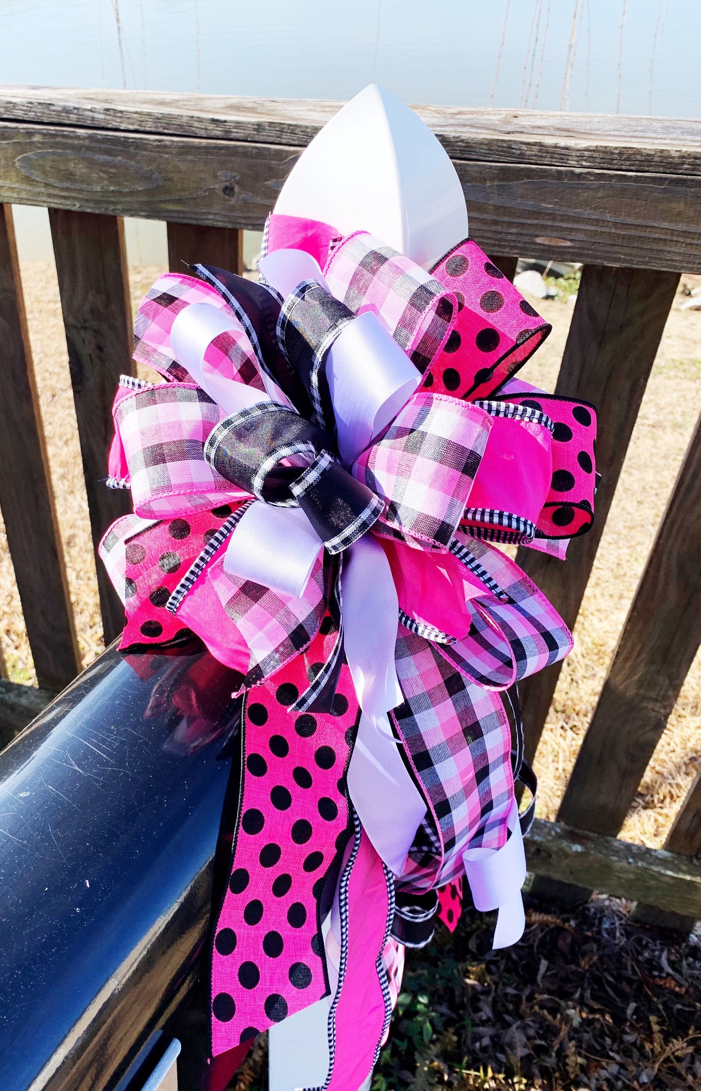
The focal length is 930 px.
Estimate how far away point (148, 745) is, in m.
0.598
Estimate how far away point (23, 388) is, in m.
1.219
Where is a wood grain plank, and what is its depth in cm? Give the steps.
Pixel: (617, 396)
Opposite edges: (530, 758), (630, 270)
Apparent size = sqrt((630 - 530)**2 + (758 - 270)**2) = 498 px
True size ~ 52.1 cm
Depth = focal length * true size / apparent size = 930 * 52.1 / 498 = 97.3 cm
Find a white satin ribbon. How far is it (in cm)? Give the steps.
Pixel: (298, 542)
Opposite edges: (271, 254), (398, 874)
Apparent size = sqrt((398 - 271)**2 + (874 - 254)**2) = 633 px
True size ~ 36.7 cm
Depth = focal length * true size / apparent size = 930 * 36.7 / 633 = 53.9 cm
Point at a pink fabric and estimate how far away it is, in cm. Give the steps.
Pixel: (290, 873)
Opposite edges: (248, 1040), (319, 637)
Apparent size = sqrt((319 - 248)**2 + (1040 - 637)**2) = 409 px
True size ~ 26.5 cm
Depth = focal length * true size / apparent size = 930 * 26.5 / 409 = 60.3 cm
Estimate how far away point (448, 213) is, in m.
0.593
